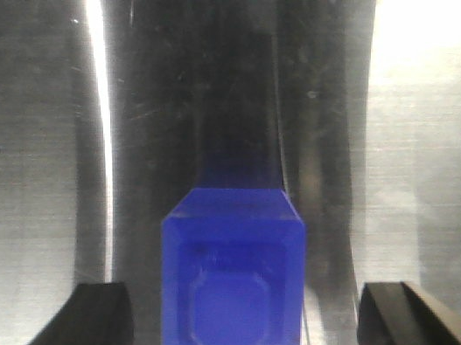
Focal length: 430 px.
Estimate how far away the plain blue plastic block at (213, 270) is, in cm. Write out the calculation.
True size: about 4.3 cm
Edge pixels: (163, 270), (303, 270)
Apparent size = 303 - 163 = 140 px
Distance from the camera = focal length * true size / apparent size = 430 * 4.3 / 140 = 13.2 cm
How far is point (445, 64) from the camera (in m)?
0.188
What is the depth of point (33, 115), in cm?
18.5
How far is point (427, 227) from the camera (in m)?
0.198
